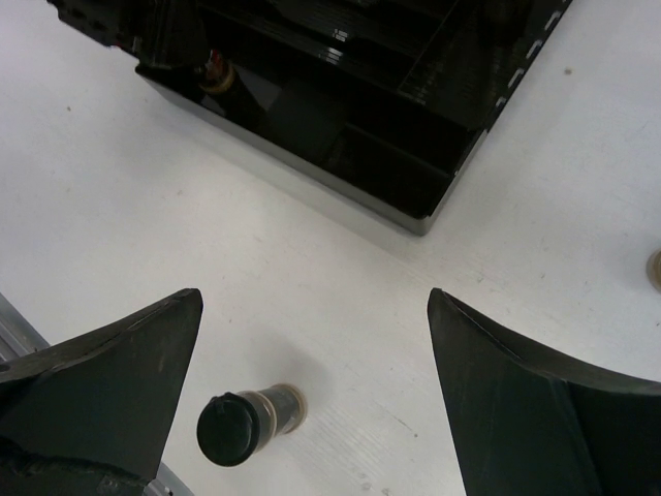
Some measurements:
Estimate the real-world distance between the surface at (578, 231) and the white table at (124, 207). 42.8 cm.
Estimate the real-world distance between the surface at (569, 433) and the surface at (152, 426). 10.1 cm.
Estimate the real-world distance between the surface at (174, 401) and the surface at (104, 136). 42.5 cm.
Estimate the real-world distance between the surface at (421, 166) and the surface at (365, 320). 14.2 cm.
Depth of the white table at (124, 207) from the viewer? 42.4 cm.
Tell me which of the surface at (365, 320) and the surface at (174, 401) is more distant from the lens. The surface at (365, 320).
